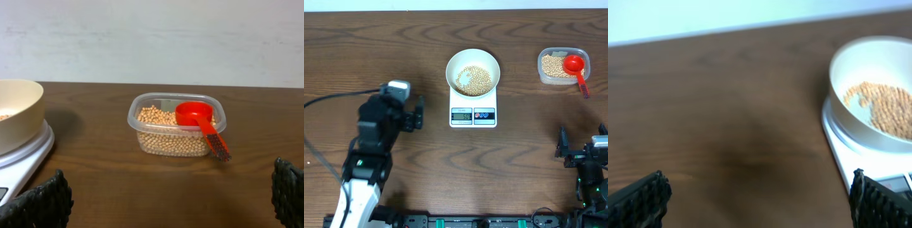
1. How far off is the spot at [64, 101] from the container @ [179, 142]?
About 34.2 centimeters
2. Looking at this photo, would you say the container @ [179, 142] is nearer to the camera than the spot at [148, 61]?
Yes
3. If you measured from the camera, how much farther would the spot at [283, 99] be than the spot at [84, 135]?
About 12.8 centimeters
